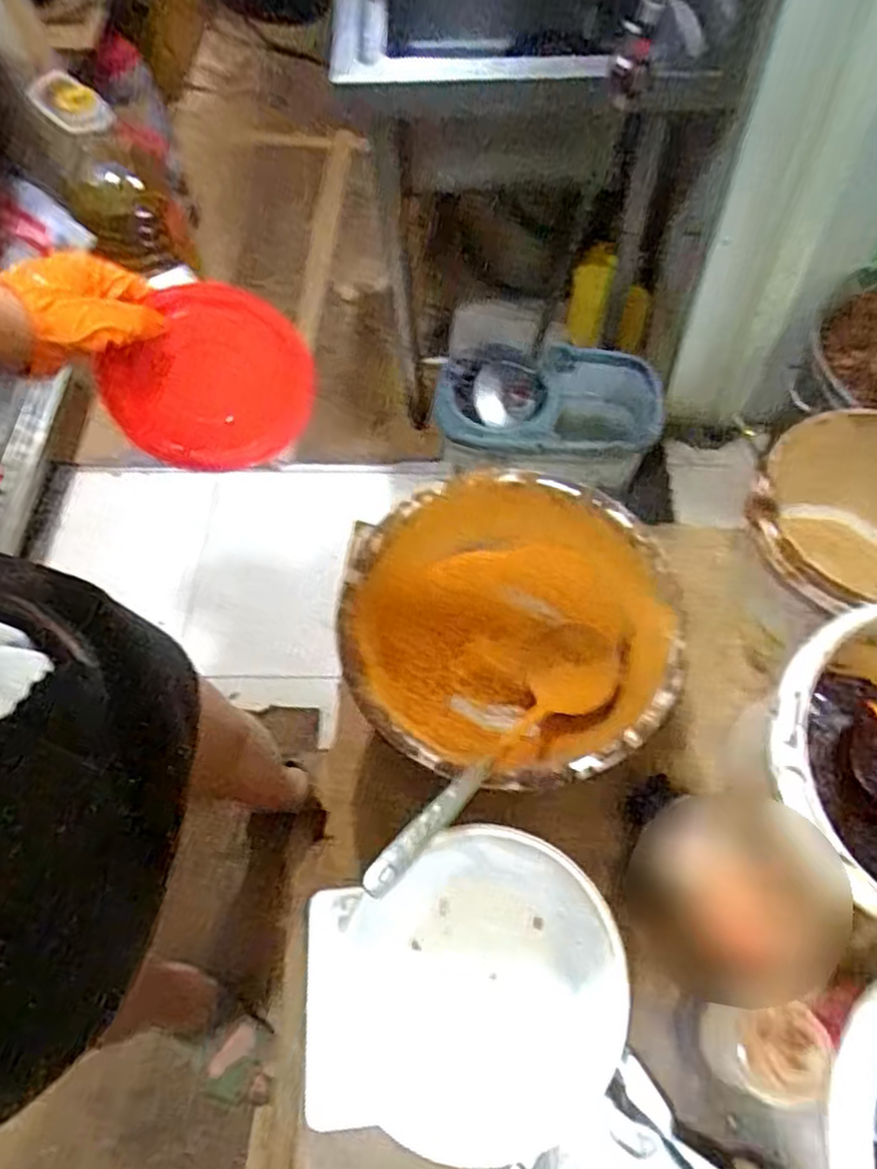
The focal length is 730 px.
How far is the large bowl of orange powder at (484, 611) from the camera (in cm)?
57.0
